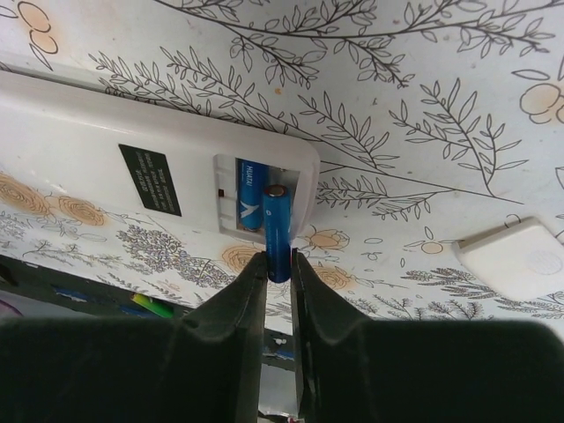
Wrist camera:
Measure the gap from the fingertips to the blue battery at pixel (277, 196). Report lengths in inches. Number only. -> 1.6
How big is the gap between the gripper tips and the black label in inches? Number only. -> 2.6
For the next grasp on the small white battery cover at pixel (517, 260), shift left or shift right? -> right
